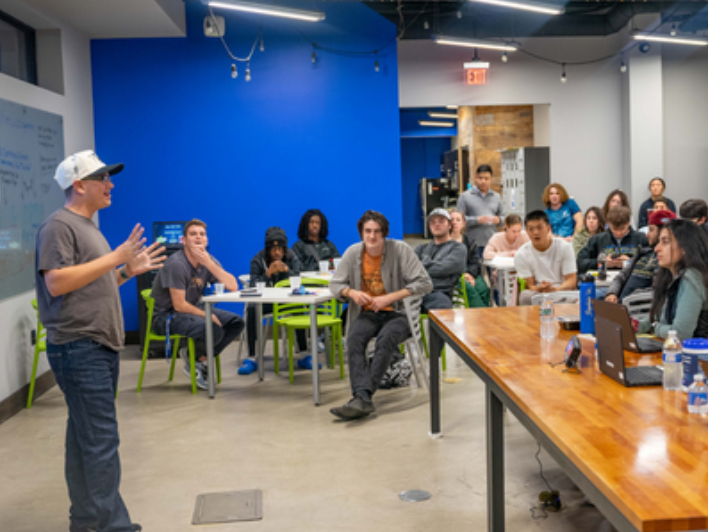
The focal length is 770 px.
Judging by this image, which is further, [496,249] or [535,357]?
[496,249]

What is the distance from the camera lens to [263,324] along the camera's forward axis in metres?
6.23

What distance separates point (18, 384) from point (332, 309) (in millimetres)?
2356

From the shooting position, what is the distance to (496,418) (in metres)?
2.78

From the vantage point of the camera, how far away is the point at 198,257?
5.69m

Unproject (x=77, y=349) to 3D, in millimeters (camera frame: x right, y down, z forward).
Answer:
(-1026, 308, 2903)

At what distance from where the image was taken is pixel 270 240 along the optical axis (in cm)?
656

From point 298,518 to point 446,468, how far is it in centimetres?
89

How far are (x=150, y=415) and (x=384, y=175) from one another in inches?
158

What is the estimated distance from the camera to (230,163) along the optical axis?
8.06 meters

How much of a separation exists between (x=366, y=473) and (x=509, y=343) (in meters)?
1.11

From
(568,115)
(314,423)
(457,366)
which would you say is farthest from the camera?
(568,115)

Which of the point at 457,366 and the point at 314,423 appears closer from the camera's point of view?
the point at 314,423

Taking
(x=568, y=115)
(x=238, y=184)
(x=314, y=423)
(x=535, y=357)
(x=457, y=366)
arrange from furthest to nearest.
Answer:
(x=568, y=115) → (x=238, y=184) → (x=457, y=366) → (x=314, y=423) → (x=535, y=357)

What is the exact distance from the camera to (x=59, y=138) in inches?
261

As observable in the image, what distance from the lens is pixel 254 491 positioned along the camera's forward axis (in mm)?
3664

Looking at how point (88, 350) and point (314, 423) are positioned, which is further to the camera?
point (314, 423)

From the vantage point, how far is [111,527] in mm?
2965

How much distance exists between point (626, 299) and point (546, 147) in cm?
652

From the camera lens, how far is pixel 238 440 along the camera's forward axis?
4.50 meters

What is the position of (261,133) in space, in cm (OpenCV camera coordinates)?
(-96, -139, 806)

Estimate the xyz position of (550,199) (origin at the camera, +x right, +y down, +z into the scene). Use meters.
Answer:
(2.24, -0.76, 8.64)

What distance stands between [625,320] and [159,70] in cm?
642
